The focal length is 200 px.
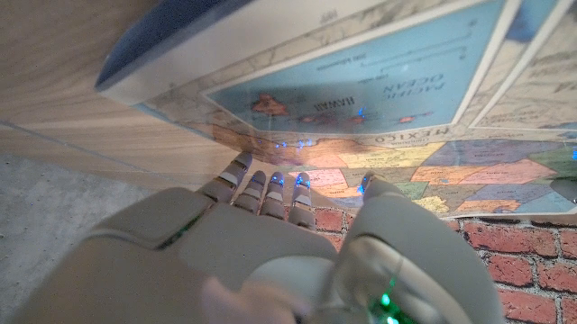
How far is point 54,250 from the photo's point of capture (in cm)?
42.4

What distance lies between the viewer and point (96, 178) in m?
0.48

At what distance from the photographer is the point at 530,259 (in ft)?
1.54

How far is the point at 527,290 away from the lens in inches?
17.96

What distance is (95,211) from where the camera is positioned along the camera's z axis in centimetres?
48.3

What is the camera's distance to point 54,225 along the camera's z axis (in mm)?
421

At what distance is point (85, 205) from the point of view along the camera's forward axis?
466mm
